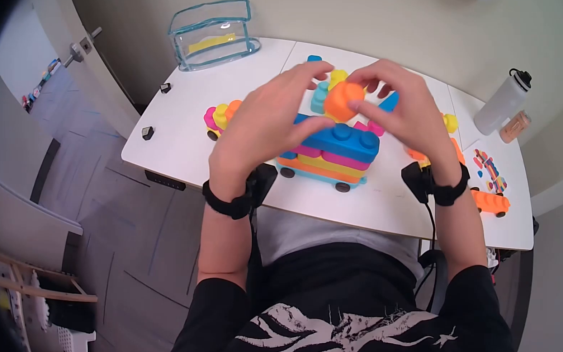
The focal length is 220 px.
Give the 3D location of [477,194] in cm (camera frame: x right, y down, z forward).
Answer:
(49.9, 5.1, 39.6)

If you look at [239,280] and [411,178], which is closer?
[411,178]

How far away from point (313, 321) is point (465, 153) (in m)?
0.631

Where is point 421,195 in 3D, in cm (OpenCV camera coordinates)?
(22.2, 3.3, 29.8)

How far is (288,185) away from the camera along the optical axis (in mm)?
482

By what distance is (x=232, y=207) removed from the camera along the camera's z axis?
0.887ft

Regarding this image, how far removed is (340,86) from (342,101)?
2.0 centimetres

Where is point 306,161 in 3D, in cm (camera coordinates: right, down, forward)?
(4.9, -2.8, 42.1)

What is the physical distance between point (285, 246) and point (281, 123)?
342 mm

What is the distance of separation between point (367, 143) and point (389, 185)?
191 mm

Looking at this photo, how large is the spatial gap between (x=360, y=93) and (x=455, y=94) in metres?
0.668

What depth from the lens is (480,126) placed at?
1.683 feet

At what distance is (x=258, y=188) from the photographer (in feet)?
1.019

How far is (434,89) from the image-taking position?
0.619 metres

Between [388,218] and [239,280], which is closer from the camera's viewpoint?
[239,280]

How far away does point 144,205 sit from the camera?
124.8 centimetres

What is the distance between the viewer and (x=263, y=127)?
217mm

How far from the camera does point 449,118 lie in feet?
1.446

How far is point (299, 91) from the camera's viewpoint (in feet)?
0.704

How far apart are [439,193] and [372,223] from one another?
22.2 centimetres
